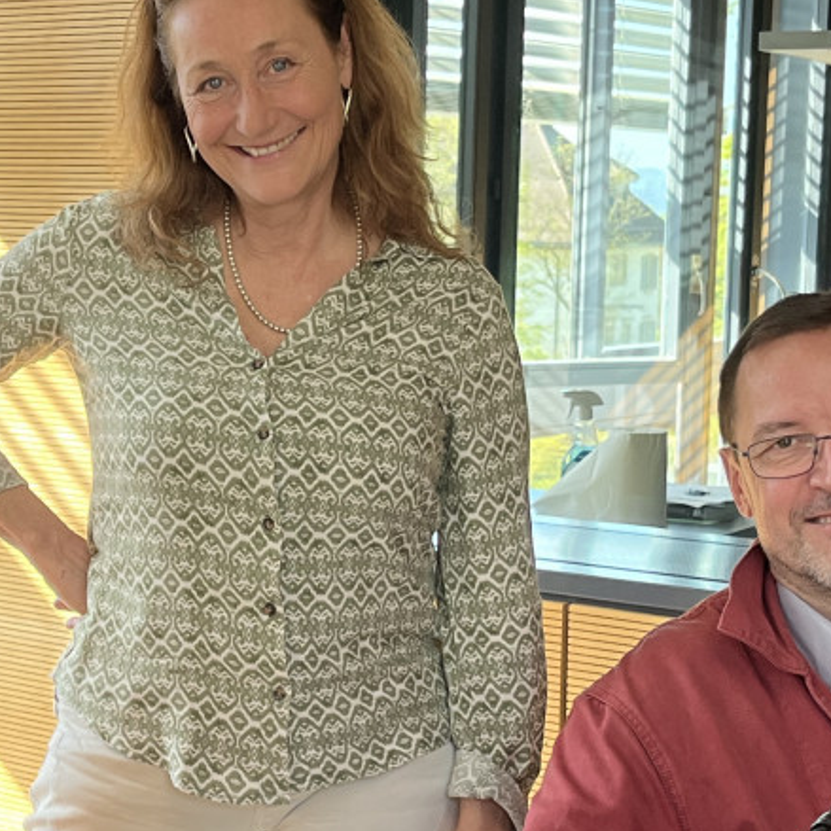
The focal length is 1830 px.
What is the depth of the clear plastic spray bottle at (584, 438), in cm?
350.4
